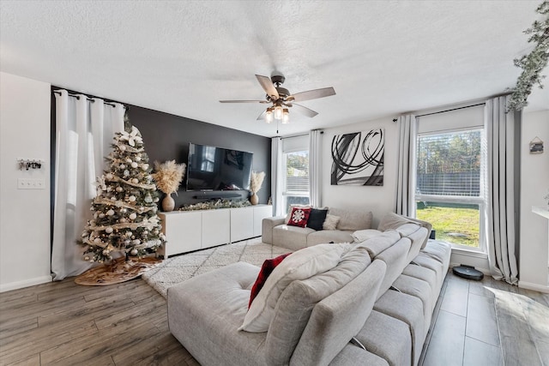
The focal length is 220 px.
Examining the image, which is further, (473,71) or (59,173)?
(59,173)

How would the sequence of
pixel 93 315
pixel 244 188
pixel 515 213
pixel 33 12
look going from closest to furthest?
pixel 33 12 → pixel 93 315 → pixel 515 213 → pixel 244 188

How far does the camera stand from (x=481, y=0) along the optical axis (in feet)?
4.93

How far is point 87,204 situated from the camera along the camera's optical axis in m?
3.16

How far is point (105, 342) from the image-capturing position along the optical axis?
1.78 meters

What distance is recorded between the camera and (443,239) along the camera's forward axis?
11.7 feet

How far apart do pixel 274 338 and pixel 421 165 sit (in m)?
3.81

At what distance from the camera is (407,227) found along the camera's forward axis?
234cm

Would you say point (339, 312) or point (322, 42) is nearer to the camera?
point (339, 312)

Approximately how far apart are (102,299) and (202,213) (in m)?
1.85

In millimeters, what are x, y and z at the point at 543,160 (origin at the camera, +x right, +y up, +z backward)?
(3226, 268, -2682)

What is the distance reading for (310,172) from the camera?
5062 millimetres

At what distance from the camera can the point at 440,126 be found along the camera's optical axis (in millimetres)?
3518

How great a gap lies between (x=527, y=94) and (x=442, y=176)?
1.42m

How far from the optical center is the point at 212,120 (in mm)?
4438

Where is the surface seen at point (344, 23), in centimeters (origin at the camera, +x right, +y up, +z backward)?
(54, 123, -172)

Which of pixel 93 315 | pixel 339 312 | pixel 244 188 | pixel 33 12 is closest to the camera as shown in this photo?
pixel 339 312

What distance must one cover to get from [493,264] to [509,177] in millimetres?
1174

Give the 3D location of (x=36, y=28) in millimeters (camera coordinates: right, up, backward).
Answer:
(-1935, 1255, -1817)

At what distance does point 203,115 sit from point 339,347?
4.01m

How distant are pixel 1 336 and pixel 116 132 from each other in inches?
100

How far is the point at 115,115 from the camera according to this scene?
11.2ft

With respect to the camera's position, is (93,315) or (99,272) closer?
(93,315)
